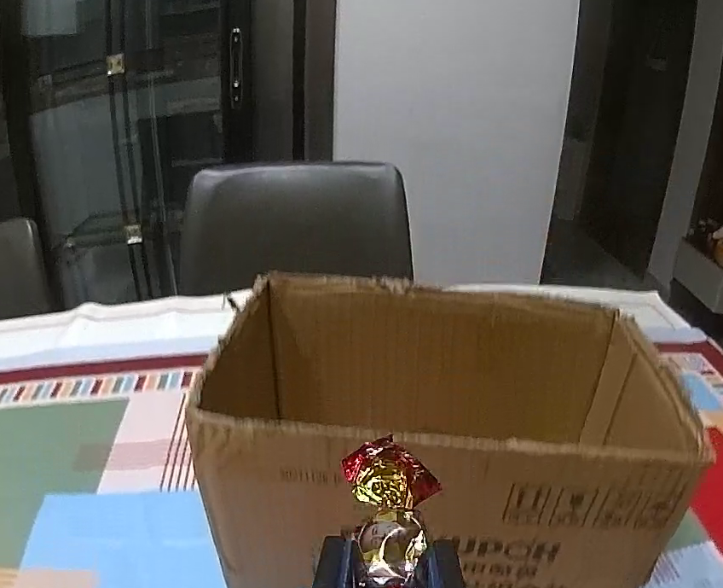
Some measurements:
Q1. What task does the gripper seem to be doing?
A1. Putting a wrapped candy into a box

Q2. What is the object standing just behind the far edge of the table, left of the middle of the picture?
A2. It is the back of a dark chair.

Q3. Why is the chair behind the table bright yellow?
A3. It isn't yellow; it's dark grey or black.

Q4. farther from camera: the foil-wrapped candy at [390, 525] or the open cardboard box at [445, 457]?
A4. open cardboard box

